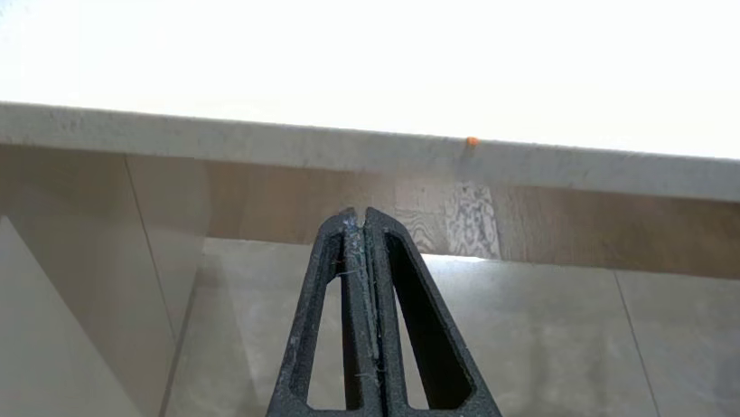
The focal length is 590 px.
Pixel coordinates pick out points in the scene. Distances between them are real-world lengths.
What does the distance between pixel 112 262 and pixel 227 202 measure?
0.814 meters

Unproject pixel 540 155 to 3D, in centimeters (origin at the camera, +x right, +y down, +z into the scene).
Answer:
(11.0, -3.4, 40.3)

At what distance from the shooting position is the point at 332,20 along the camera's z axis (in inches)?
18.88

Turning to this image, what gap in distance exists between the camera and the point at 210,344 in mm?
1207

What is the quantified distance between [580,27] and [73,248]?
0.524 meters

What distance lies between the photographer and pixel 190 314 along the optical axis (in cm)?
125.2

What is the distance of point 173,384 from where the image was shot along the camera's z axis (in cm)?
113.3

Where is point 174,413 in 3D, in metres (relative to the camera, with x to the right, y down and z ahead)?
(-0.381, 0.399, 1.091)

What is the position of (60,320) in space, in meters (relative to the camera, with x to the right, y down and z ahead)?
(-0.319, 0.114, 0.571)

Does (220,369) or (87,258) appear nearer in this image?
(87,258)

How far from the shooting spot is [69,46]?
0.418 meters

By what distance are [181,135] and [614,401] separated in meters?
1.135

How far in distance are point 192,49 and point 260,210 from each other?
1094 mm

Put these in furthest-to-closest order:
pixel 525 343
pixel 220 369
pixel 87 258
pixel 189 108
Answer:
1. pixel 525 343
2. pixel 220 369
3. pixel 87 258
4. pixel 189 108

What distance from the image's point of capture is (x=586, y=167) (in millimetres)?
410

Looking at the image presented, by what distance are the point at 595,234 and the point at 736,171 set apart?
1207mm

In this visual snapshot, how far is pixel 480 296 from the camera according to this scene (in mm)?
1385

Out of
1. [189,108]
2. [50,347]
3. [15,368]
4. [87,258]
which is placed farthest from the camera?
[87,258]

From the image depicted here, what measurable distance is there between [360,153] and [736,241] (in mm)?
1535

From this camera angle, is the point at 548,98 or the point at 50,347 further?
the point at 50,347

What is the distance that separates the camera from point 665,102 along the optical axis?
1.470ft

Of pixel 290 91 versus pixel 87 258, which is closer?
pixel 290 91

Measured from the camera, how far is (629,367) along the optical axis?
1288 millimetres
